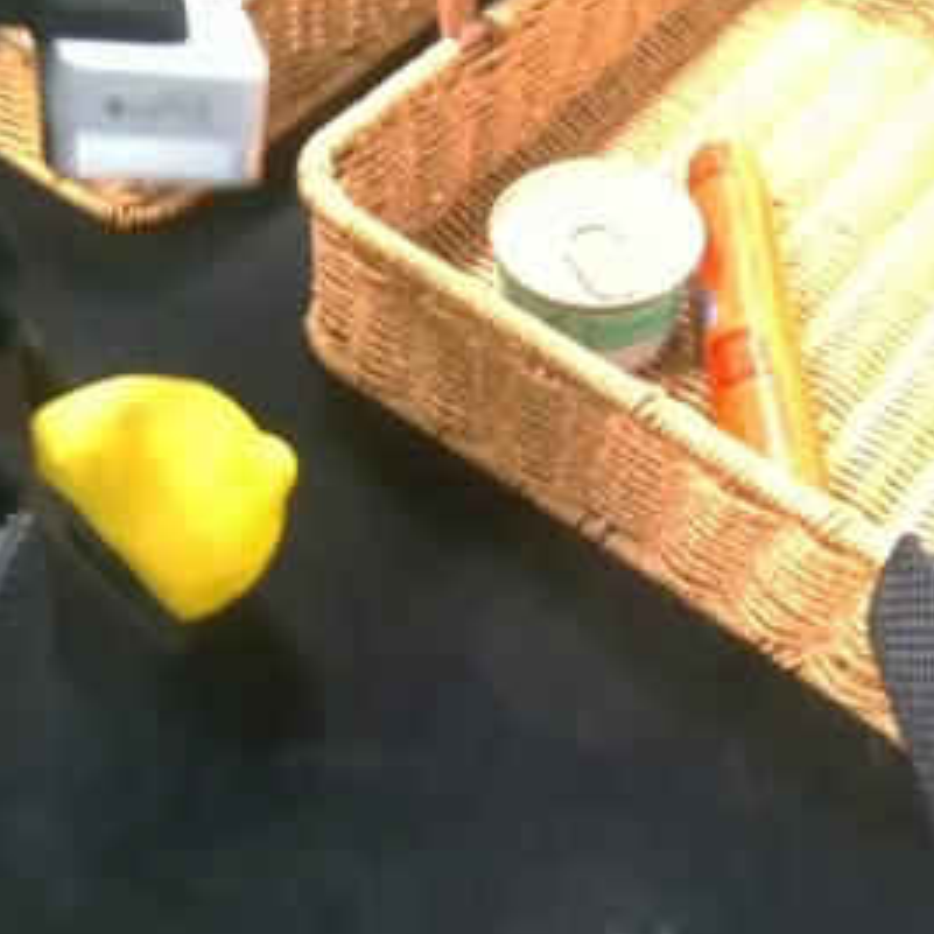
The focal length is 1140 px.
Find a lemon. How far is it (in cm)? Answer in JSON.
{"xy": [166, 491], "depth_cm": 27.5}
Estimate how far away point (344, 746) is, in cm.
31.7
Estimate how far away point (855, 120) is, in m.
0.449
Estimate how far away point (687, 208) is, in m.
0.362
